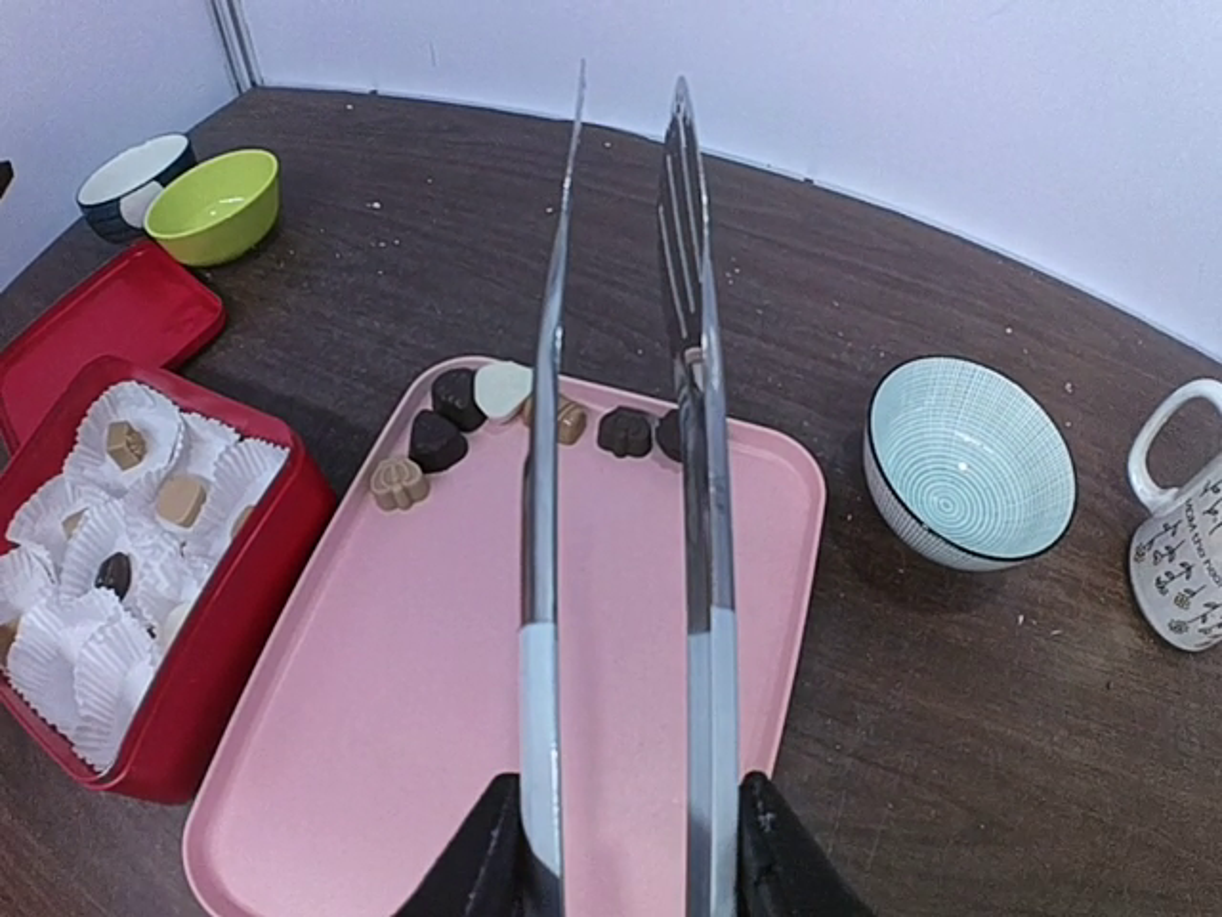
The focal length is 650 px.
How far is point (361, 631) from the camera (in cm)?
26.9
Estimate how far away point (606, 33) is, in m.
0.479
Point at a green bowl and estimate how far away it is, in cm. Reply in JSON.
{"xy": [226, 182], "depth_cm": 43.2}
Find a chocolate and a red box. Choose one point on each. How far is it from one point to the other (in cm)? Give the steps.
Chocolate: at (440, 447), depth: about 30.8 cm
Red box: at (176, 730), depth: about 20.6 cm
Gap in the image plane: about 15.0 cm
Depth gap = 30.8 - 20.6 = 10.2 cm
Straight-line distance = sqrt(gap in the image plane^2 + depth gap^2) = sqrt(15.0^2 + 10.2^2) = 18.1 cm
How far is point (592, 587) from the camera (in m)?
0.285
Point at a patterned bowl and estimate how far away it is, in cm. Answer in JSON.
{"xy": [969, 467], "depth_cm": 30.7}
